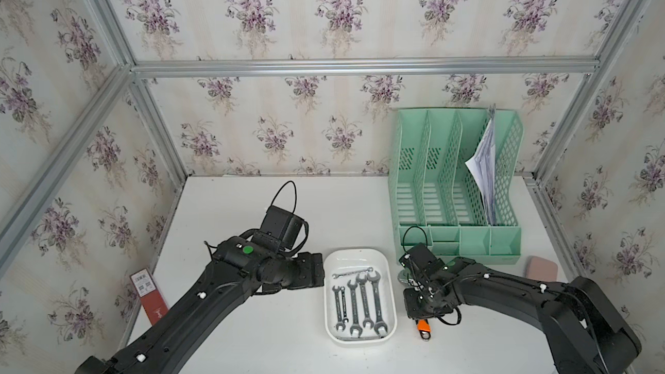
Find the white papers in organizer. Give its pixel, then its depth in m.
(482, 160), 0.885 m
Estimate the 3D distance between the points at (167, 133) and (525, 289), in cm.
104.0
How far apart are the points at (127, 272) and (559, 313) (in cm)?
97.8
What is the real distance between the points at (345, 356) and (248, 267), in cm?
43.8
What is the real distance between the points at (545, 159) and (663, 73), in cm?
43.0
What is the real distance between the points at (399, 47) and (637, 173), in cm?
64.7
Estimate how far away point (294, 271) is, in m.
0.69
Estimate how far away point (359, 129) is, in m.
1.16
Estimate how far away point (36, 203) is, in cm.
65.0
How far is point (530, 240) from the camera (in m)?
1.08
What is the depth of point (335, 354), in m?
0.86
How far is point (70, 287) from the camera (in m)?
0.79
